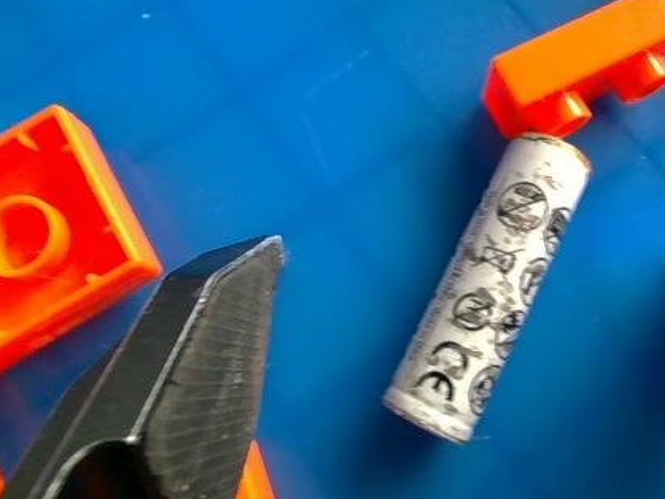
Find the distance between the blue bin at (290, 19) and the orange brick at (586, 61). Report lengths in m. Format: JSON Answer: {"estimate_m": 0.060}
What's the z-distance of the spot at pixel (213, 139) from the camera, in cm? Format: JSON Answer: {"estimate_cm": 12.2}
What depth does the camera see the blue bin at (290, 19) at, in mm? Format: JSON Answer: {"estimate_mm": 126}
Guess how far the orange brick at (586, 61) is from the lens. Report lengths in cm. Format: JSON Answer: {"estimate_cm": 9.7}
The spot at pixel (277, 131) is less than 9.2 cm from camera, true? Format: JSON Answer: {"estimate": false}
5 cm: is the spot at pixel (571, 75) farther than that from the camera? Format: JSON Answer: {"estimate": true}
